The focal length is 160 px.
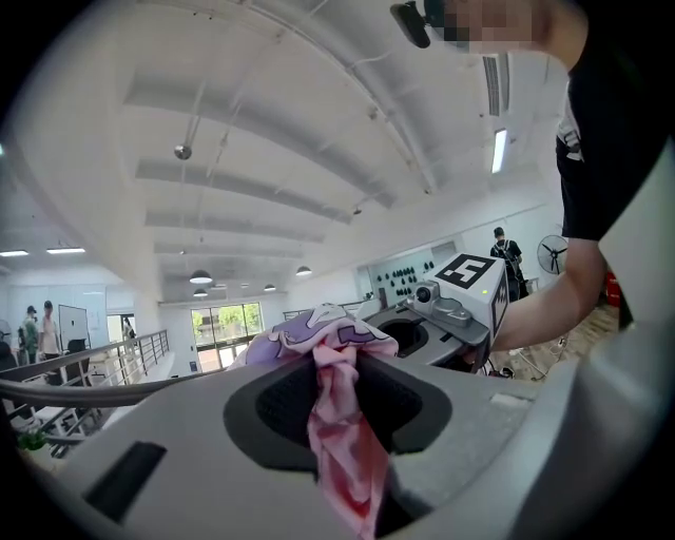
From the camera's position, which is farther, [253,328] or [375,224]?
[253,328]

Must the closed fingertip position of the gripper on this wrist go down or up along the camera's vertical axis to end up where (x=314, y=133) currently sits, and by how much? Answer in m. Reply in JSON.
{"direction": "up", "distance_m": 2.207}

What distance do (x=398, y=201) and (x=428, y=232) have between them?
4.188 feet

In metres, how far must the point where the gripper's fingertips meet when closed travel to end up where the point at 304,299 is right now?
6.784

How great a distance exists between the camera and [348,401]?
83 millimetres

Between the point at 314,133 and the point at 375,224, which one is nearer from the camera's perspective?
the point at 314,133

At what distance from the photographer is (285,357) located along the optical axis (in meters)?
0.093

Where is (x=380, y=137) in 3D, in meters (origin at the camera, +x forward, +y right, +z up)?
(2.210, 0.751, 2.287)

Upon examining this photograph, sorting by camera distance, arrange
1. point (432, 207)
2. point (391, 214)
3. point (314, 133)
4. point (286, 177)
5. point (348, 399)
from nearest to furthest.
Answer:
point (348, 399), point (314, 133), point (286, 177), point (432, 207), point (391, 214)

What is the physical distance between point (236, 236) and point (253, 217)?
96.7 cm

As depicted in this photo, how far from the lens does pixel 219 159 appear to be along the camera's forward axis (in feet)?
6.621

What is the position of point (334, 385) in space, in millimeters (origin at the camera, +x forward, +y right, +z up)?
(88, -1, -72)

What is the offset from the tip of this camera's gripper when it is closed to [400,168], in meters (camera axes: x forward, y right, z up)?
(2.928, 1.407, 2.335)

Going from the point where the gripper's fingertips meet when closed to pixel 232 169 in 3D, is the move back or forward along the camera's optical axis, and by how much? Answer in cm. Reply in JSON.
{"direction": "forward", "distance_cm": 221.1}

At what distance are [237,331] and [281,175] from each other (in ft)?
22.050

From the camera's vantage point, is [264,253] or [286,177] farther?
[264,253]

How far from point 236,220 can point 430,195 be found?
5.491 m

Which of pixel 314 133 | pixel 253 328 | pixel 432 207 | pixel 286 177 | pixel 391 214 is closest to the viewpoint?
pixel 314 133

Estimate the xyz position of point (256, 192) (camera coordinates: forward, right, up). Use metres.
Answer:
(3.025, -1.706, 1.694)

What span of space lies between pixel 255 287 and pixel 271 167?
515.1 centimetres

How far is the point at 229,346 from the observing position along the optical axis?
621.2 cm

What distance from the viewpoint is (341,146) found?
2352mm

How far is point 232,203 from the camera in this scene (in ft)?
10.450

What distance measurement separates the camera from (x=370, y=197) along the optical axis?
375.4 centimetres

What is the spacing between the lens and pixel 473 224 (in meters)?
3.341

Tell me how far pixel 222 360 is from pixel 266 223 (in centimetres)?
664.6

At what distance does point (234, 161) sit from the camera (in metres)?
2.177
